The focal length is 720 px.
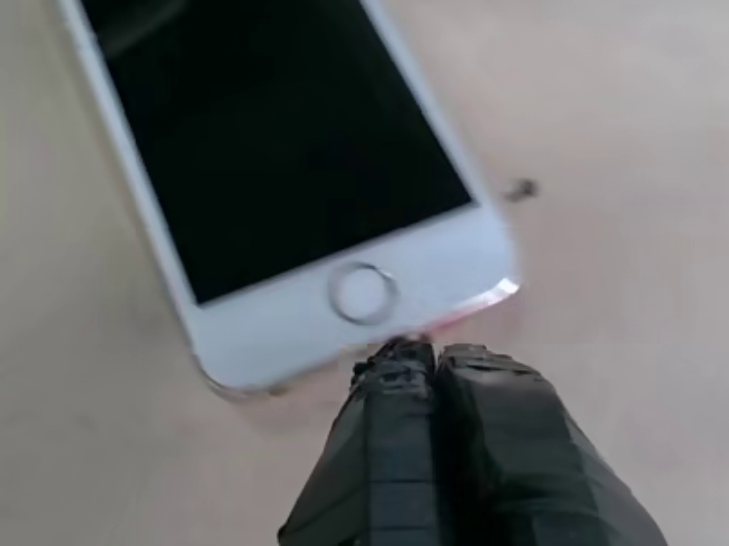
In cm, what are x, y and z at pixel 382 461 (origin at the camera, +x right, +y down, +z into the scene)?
(0.2, 1.8, 6.7)

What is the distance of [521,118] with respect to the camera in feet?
0.474

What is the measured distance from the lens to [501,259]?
0.134m

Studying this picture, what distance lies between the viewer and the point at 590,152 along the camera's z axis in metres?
0.143

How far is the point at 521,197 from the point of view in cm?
13.8

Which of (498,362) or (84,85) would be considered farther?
(84,85)

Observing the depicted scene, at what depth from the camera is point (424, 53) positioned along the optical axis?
0.484ft

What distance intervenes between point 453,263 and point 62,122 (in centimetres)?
7.7

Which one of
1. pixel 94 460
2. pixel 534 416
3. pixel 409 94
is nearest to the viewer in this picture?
pixel 534 416

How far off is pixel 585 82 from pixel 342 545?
118 mm

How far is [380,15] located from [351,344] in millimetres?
70

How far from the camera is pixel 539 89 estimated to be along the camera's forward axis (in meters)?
0.147

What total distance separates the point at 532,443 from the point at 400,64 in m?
0.098

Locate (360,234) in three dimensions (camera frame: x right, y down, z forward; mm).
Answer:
(-1, -7, 131)

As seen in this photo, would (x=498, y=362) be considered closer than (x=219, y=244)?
Yes

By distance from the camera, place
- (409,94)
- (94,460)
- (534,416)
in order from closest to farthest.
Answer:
1. (534,416)
2. (94,460)
3. (409,94)

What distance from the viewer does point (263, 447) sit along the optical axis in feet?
0.386

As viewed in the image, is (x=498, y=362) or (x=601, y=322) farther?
(x=601, y=322)

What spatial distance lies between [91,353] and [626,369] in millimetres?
94

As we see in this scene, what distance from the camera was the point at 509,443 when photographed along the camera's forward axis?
67 millimetres

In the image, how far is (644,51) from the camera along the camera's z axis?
0.503 feet

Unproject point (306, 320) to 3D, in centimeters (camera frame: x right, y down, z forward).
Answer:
(-1.0, 0.8, 12.5)

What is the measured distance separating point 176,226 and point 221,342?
0.022 meters
